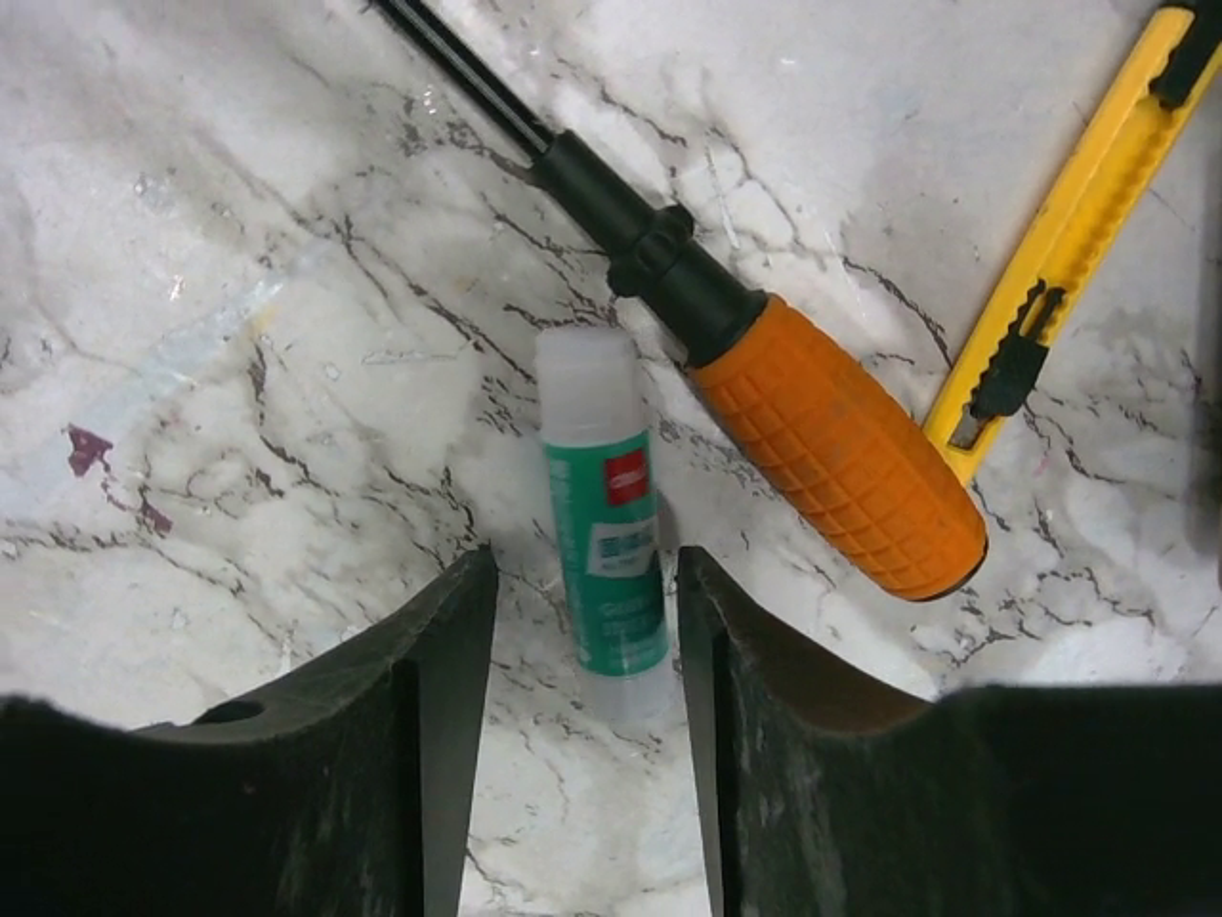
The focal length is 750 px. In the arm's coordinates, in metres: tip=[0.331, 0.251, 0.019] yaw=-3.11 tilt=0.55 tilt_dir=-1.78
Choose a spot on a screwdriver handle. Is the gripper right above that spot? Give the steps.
Screwdriver handle: pixel (808, 415)
Where the gripper would land: (587, 562)
Error right in the image: about 0.037 m
Error up in the image: about 0.033 m
Image right, in the arm's axes = (cos(yaw), sin(yaw)) = (cos(-3.11), sin(-3.11)) = (-1.000, -0.032)
Image up, in the arm's axes = (-sin(yaw), cos(yaw)) = (0.032, -1.000)
Move = error right * image right + error up * image up = 0.037 * (-1.000, -0.032) + 0.033 * (0.032, -1.000) = (-0.036, -0.034) m
Goal = tip + move = (0.331, 0.251) + (-0.036, -0.034) = (0.295, 0.217) m
Length of the move = sqrt((-0.036)^2 + (-0.034)^2) = 0.050 m
Lined up (within 0.02 m)? 0.050 >= 0.02, so no
